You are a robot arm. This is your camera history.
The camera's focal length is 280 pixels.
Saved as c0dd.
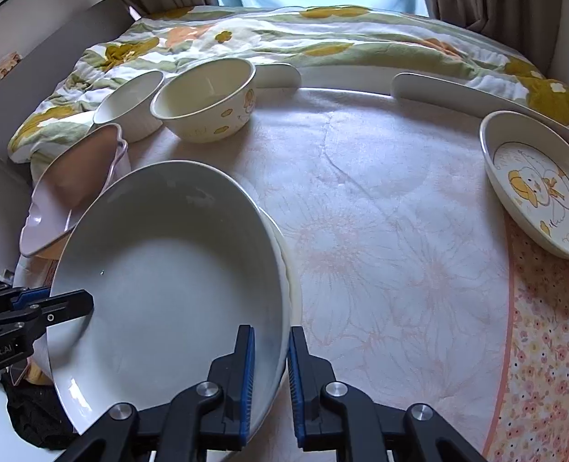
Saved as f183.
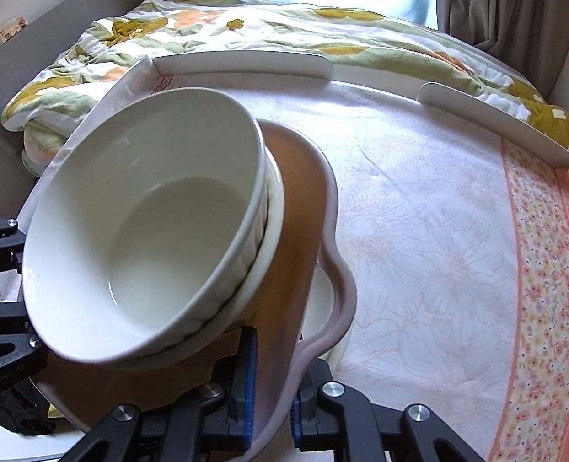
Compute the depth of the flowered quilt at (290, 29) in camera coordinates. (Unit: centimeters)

I'd estimate 78 cm.

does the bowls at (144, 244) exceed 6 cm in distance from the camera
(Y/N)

Y

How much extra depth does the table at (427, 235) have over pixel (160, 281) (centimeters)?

That's about 8 cm.

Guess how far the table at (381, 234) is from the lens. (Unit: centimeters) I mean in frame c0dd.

Approximately 20 cm.

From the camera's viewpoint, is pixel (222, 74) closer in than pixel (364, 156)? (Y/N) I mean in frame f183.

N

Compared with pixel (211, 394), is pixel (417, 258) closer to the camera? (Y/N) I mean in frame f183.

N

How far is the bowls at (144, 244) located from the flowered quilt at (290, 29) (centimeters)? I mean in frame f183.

About 96 cm, straight-line.

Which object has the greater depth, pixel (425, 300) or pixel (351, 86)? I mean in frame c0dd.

I'd go with pixel (351, 86).

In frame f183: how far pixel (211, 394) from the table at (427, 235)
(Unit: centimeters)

Looks like 20 cm.

